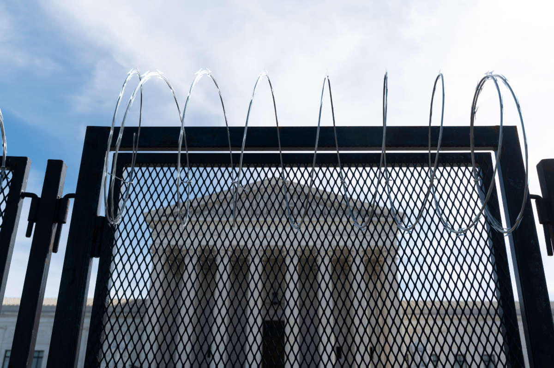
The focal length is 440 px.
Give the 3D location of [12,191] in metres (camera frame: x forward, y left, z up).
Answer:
(2.61, 1.55, -0.04)

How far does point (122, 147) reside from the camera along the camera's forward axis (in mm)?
2723

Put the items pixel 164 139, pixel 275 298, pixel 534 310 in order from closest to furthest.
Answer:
pixel 534 310 → pixel 164 139 → pixel 275 298

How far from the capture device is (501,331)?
240cm

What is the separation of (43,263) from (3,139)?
85 cm

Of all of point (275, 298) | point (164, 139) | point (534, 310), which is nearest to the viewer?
point (534, 310)

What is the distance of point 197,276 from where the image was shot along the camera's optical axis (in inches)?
93.5

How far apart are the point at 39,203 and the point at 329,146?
1707 mm

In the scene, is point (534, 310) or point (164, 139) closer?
point (534, 310)

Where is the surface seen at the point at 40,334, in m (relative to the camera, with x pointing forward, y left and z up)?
(37.44, 19.93, -12.68)

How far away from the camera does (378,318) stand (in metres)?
2.41

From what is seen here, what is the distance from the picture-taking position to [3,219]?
2555 millimetres

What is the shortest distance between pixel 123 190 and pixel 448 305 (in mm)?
2087

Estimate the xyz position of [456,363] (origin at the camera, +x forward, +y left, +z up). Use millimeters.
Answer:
(2299, -929, -932)

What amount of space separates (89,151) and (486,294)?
7.95ft

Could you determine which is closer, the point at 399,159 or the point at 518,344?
the point at 518,344

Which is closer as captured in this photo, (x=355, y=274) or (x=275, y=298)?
(x=355, y=274)

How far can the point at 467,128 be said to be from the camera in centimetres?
265

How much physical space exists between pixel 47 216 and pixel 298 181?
4.83 feet

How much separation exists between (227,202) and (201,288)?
615mm

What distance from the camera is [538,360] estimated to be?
2.18 meters

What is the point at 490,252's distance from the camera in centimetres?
256

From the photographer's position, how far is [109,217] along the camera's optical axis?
2.61m
